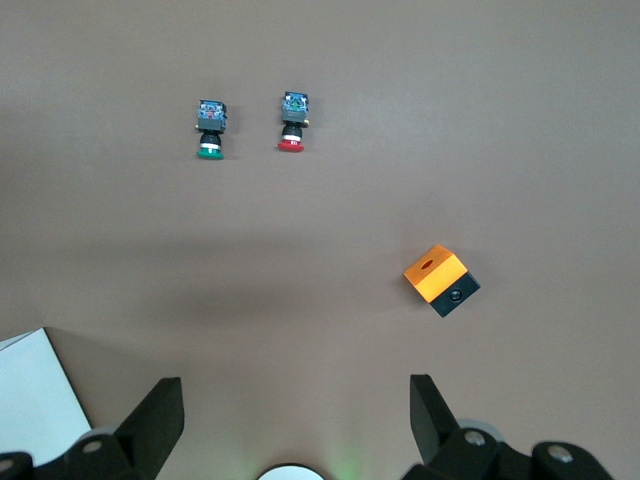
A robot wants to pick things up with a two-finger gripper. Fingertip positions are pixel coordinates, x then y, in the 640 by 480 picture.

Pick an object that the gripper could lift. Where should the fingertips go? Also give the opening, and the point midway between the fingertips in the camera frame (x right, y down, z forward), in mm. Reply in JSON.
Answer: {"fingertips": [[276, 121], [314, 126]], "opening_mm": 56, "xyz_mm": [-39, -173, 566]}

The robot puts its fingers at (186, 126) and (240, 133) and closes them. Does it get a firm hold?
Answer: Yes

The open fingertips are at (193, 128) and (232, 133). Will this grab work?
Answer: Yes

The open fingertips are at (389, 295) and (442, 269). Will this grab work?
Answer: No

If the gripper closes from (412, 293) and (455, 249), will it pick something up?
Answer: Yes

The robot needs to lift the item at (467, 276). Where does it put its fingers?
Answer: [[418, 300], [465, 261]]

